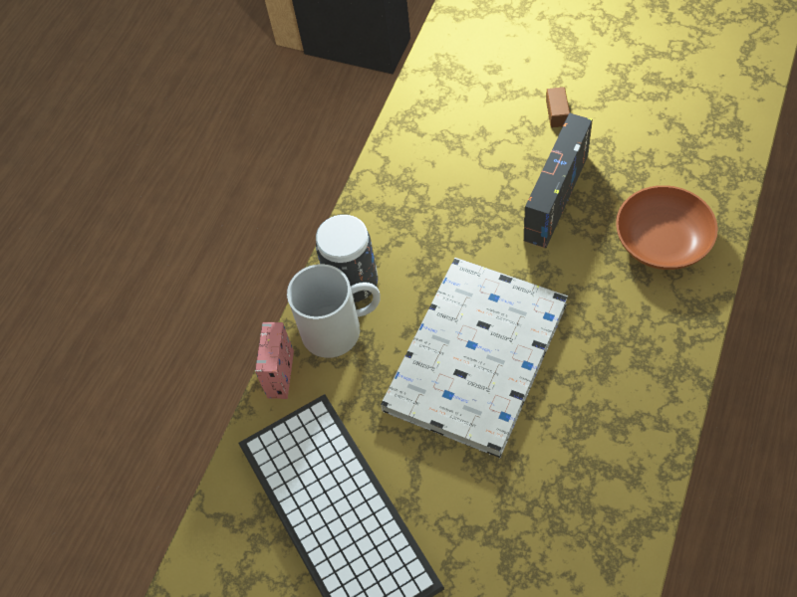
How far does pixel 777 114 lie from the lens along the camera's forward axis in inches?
60.27

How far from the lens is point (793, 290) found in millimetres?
2242

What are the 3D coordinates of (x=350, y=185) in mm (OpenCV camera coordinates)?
(-73, -171, 1530)

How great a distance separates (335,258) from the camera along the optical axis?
4.350 feet

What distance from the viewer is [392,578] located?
1208 millimetres

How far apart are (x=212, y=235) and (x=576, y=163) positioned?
1.228 m

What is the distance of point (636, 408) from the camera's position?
4.299ft

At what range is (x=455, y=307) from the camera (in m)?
1.381

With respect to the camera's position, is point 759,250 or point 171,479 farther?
point 759,250

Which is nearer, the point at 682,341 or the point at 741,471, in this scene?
the point at 682,341

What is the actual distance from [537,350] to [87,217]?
1.534 m

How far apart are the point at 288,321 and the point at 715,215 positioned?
0.629 metres

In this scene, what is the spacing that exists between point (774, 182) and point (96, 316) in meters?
1.627

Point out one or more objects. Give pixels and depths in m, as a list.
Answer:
- box [274, 360]: 1.295 m
- jar [348, 251]: 1.326 m

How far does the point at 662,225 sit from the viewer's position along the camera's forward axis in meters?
1.444

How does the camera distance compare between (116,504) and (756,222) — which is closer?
(116,504)

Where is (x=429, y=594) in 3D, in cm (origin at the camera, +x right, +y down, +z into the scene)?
(3.7, 35.2, 119.9)

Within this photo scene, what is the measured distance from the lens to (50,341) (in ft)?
7.656
